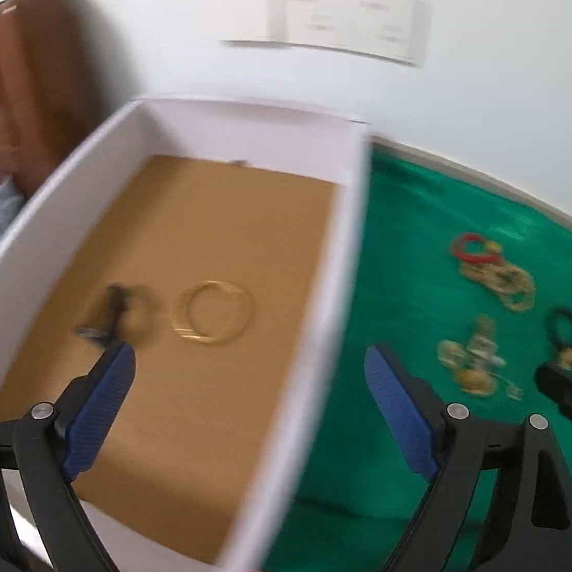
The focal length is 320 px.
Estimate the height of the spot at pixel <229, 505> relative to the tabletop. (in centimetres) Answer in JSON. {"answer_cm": 0.0}
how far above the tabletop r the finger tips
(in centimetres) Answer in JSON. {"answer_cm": 15.3}
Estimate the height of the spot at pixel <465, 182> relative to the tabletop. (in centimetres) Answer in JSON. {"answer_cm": 3.1}
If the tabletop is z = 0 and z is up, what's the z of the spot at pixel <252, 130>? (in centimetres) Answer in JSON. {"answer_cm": 5.9}
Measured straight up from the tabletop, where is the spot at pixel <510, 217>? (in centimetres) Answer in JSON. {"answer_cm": 2.3}
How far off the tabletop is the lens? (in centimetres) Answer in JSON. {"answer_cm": 28.0}
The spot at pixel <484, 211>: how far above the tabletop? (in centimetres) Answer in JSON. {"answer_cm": 1.6}
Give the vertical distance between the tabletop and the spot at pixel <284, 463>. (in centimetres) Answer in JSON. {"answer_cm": 9.8}
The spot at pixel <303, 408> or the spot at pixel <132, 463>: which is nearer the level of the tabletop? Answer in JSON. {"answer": "spot at pixel <132, 463>"}
